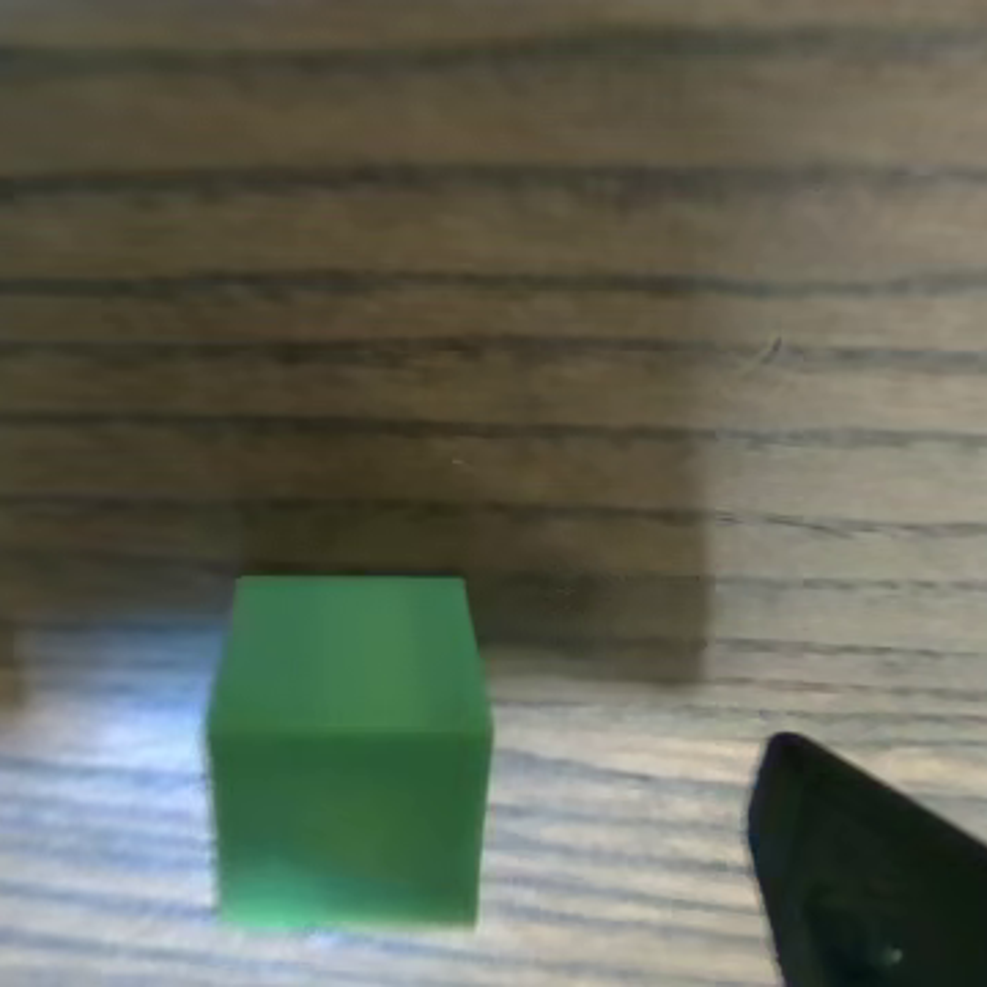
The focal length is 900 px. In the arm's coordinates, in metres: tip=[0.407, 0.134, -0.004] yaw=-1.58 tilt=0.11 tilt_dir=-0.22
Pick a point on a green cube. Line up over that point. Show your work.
Green cube: pixel (344, 747)
Going straight down, the gripper lands at: (363, 778)
Gap right in the image ≈ -0.002 m
Gap up in the image ≈ 0.015 m
Image right, in the arm's axes = (cos(yaw), sin(yaw)) = (cos(-1.58), sin(-1.58)) = (-0.009, -1.000)
Image up, in the arm's axes = (-sin(yaw), cos(yaw)) = (1.000, -0.009)
Move = gap right · image right + gap up · image up = -0.002 · (-0.009, -1.000) + 0.015 · (1.000, -0.009) = (0.015, 0.002) m
Target = tip + move = (0.407, 0.134) + (0.015, 0.002) = (0.422, 0.136) m
Length of the move = √(0.015² + 0.002²) = 0.015 m
Lined up before the move (within 0.02 m)? 0.015 < 0.02, so yes
